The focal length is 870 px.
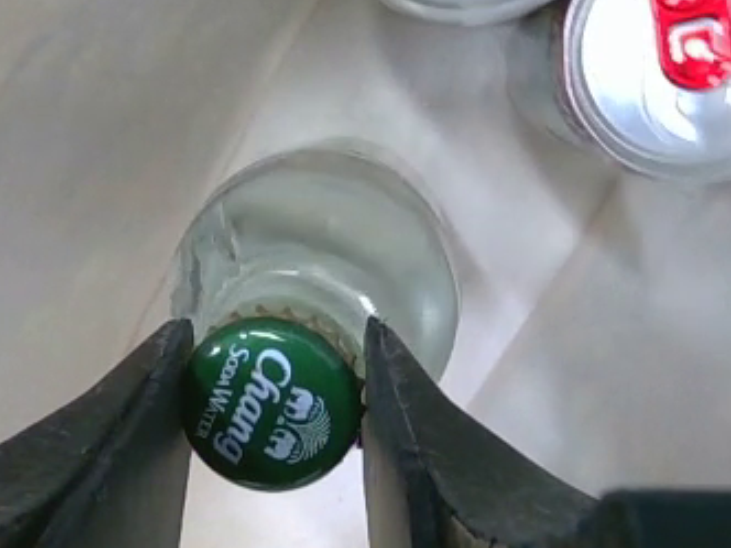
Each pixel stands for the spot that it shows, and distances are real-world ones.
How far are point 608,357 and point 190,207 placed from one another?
0.148m

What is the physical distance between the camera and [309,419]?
0.323ft

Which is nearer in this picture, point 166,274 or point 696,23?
point 696,23

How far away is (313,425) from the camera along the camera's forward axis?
0.097 m

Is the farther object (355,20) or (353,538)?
(355,20)

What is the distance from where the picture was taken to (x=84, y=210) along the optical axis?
0.222m

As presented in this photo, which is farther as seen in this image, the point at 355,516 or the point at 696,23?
the point at 696,23

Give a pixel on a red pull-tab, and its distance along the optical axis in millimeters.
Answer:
[699,45], 168 millimeters

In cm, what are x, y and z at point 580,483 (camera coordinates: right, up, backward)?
(5.9, -5.8, -24.6)

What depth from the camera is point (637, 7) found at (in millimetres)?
168

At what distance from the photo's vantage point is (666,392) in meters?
0.228

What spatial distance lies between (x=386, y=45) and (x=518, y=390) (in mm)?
127

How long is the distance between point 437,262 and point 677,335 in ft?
0.286

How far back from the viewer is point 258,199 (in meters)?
0.175

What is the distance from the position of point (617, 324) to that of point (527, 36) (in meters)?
0.094

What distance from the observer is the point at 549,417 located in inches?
10.96

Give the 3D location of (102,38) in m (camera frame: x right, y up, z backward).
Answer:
(-0.055, 0.049, -0.176)

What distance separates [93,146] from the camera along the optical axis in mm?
207

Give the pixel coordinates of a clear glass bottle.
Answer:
(313, 249)
